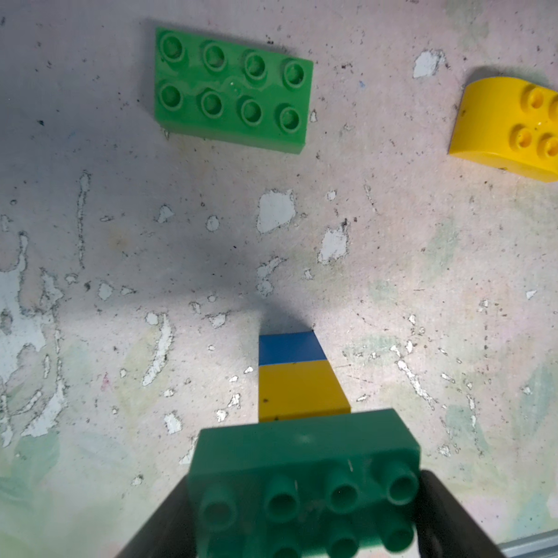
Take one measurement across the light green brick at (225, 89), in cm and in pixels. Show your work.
Physical size ≈ 6.4 cm
Opposite edges: (154, 77), (309, 104)
Size in pixels = √((309 - 154)² + (104 - 77)²) = 157 px
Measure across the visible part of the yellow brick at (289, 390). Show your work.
Physical size ≈ 3.1 cm
Opposite edges: (259, 394), (340, 386)
Size in pixels = √((340 - 259)² + (394 - 386)²) = 81 px
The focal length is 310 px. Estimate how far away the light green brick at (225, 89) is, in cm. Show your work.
Depth = focal length × physical size / size in pixels = 310 × 6.4 / 157 = 12.6 cm
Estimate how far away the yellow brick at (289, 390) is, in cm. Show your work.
Depth = focal length × physical size / size in pixels = 310 × 3.1 / 81 = 11.9 cm
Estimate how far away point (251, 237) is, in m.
0.163
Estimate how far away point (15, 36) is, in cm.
13.2
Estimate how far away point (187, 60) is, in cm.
12.7
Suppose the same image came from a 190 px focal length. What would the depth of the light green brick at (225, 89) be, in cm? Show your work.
Depth = focal length × physical size / size in pixels = 190 × 6.4 / 157 = 7.7 cm
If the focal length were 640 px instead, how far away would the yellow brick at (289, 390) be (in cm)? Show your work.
Depth = focal length × physical size / size in pixels = 640 × 3.1 / 81 = 24.5 cm
